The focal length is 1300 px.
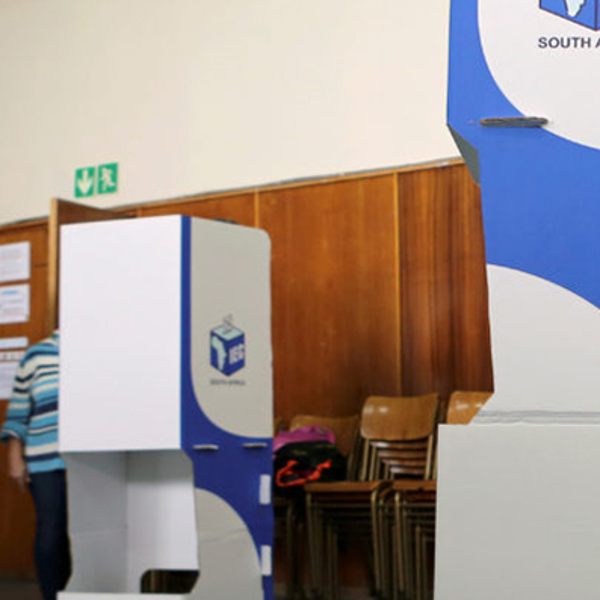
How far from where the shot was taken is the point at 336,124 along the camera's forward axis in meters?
6.63

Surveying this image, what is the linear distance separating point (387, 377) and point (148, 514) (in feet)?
6.02

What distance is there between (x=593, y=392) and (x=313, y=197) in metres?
4.84

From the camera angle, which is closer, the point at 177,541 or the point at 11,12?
the point at 177,541

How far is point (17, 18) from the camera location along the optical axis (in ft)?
26.0

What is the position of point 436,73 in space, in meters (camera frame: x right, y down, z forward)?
(0.67, -1.11, 6.36)

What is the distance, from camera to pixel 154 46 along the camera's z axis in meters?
7.34

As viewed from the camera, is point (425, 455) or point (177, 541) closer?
point (177, 541)

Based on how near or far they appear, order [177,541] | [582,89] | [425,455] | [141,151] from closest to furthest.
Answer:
[582,89] → [177,541] → [425,455] → [141,151]

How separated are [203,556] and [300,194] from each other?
2.76 m

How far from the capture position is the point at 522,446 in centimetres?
189

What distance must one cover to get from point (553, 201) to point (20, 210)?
20.5ft

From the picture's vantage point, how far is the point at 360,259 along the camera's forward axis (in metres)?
6.47

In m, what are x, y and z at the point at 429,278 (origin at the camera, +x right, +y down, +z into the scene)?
(0.62, -0.10, 6.24)

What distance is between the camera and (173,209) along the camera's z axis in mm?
7139

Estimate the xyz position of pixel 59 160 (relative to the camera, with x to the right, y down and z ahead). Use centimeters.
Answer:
(-140, -81, 764)

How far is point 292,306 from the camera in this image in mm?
6693

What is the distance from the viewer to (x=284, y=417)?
6612 millimetres

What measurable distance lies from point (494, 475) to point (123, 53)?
595cm

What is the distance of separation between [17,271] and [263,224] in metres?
1.73

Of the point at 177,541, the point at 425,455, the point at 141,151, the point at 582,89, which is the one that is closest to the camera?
the point at 582,89

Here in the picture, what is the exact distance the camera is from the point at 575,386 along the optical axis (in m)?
1.86

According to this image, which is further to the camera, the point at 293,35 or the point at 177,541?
the point at 293,35
